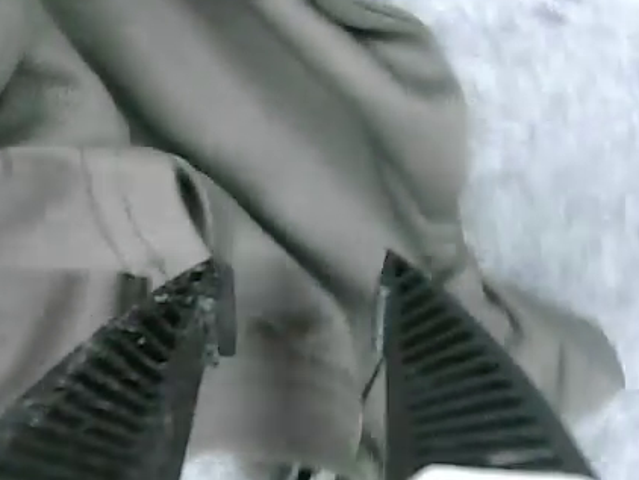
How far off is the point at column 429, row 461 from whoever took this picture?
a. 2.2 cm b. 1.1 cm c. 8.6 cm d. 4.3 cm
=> c. 8.6 cm
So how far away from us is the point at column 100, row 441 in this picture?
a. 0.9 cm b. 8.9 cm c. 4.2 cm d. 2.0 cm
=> b. 8.9 cm
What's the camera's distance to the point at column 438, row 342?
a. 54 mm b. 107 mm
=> b. 107 mm
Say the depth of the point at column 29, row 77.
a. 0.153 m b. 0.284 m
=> a. 0.153 m
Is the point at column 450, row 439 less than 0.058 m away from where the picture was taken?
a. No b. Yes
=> a. No
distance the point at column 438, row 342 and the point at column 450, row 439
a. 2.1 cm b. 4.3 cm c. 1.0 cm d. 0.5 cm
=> a. 2.1 cm
